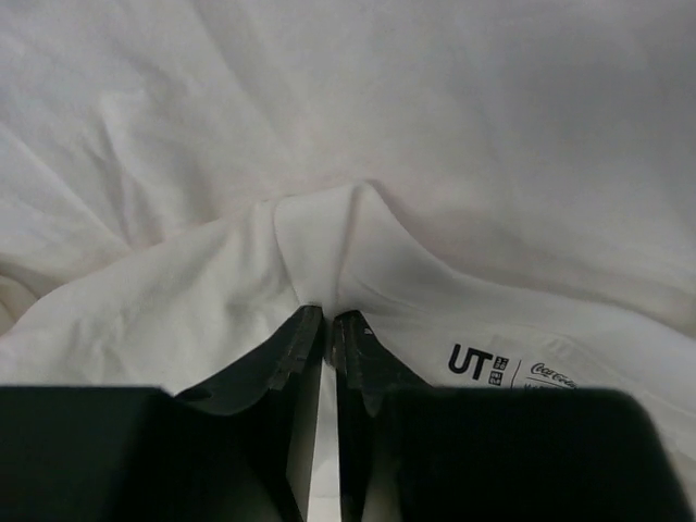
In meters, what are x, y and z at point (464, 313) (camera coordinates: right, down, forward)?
(0.039, 0.015, 0.136)

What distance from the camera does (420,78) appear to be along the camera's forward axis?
0.105m

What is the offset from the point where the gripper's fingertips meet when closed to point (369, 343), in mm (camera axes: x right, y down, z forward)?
(12, 1, -46)

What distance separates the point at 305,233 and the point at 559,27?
8.0cm

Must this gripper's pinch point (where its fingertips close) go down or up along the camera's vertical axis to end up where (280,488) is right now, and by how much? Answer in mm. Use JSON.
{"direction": "down", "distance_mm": 21}

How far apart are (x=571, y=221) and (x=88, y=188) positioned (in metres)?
0.139

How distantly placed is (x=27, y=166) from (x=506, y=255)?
13.9cm

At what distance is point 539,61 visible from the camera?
96 mm

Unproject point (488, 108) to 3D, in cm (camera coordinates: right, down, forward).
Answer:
(3.6, -4.0, 10.6)

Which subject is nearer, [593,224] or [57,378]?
[593,224]

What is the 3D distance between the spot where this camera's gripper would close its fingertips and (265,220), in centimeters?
4.2

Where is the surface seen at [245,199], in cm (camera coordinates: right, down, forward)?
(-3.0, -2.1, 12.9)

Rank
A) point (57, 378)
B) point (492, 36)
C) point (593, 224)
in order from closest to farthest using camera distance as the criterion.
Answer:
1. point (492, 36)
2. point (593, 224)
3. point (57, 378)

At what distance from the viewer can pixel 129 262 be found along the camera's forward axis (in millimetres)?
131

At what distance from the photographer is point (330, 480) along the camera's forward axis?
0.173 m

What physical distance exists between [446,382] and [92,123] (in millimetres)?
136

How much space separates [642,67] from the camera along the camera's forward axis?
0.091 meters

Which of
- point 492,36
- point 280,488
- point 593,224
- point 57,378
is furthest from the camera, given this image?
point 57,378

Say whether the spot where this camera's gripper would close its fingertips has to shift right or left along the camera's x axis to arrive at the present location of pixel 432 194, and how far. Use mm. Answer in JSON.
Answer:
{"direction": "right", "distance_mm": 31}

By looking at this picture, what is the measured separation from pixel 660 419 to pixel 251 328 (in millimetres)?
140

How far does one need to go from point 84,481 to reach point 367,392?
0.166 feet

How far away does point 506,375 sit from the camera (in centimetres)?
14.7

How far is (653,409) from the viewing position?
0.138m

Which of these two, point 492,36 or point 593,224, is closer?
point 492,36

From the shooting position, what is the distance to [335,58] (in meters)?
0.105

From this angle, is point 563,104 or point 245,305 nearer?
point 563,104

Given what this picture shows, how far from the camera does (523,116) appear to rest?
0.345ft
